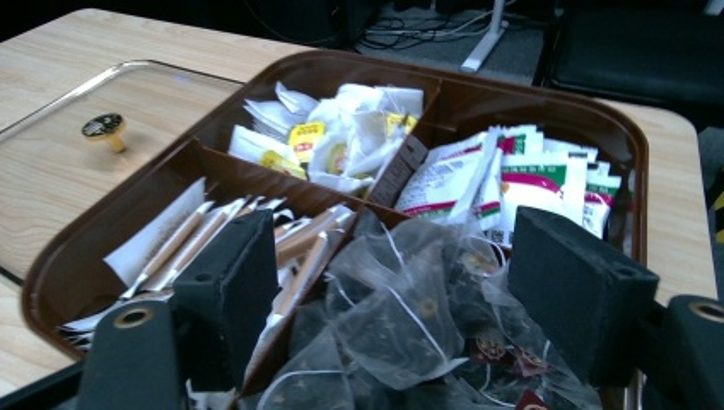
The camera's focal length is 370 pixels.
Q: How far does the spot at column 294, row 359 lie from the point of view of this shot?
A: about 15.7 centimetres
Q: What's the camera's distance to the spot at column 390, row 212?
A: about 19.2 centimetres
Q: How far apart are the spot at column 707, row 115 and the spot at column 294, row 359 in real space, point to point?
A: about 93.1 centimetres
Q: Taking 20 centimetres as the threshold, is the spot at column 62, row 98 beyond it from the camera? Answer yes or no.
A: yes
